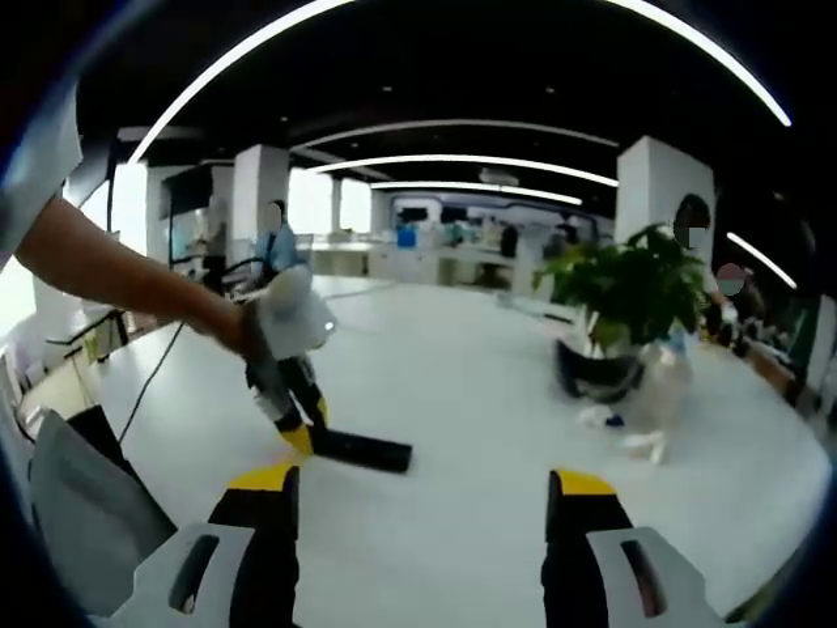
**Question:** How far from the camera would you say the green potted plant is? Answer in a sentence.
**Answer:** The camera is separated from the green potted plant by 37.1 cm.

